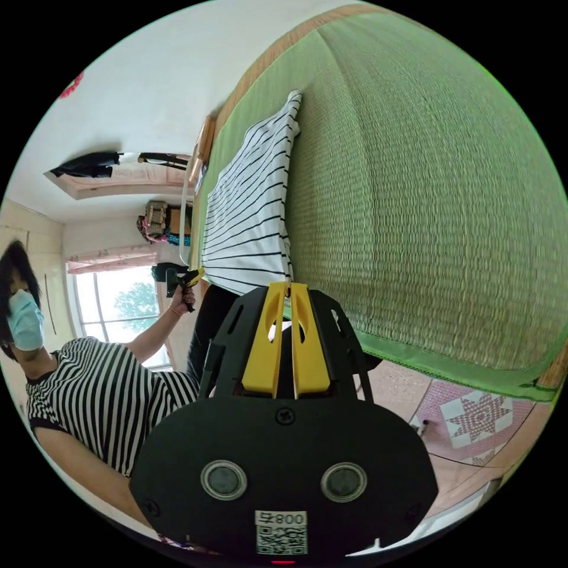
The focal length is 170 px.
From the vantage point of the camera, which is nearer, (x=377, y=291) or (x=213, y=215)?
(x=377, y=291)

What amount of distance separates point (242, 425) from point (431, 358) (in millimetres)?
124

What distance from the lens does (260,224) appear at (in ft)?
0.73

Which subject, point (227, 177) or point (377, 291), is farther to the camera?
point (227, 177)

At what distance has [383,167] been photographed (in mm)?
101

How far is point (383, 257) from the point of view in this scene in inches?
4.50

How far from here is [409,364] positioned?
3.90 inches

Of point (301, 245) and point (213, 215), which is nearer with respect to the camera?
point (301, 245)

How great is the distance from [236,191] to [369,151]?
29.5cm

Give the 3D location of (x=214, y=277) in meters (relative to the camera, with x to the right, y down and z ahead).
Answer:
(-0.202, -0.033, 0.434)

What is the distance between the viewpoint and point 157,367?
9.003 ft

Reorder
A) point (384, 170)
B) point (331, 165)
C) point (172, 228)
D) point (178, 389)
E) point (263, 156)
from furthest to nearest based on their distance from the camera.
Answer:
point (172, 228) > point (178, 389) > point (263, 156) > point (331, 165) > point (384, 170)

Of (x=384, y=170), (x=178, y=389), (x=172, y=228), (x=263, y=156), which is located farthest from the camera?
(x=172, y=228)

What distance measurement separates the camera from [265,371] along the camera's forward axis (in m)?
0.07

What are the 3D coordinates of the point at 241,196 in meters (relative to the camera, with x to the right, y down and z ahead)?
(-0.090, -0.183, 0.292)

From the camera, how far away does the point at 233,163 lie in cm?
35.6

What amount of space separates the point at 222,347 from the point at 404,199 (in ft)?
0.50

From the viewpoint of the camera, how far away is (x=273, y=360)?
0.07 metres

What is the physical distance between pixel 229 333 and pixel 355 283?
10.7 cm

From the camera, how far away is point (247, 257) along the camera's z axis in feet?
0.86

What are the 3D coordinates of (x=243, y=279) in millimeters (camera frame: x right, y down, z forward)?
(-75, -18, 278)

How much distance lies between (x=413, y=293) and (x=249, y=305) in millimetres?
111

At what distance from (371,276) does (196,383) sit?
50.4 centimetres
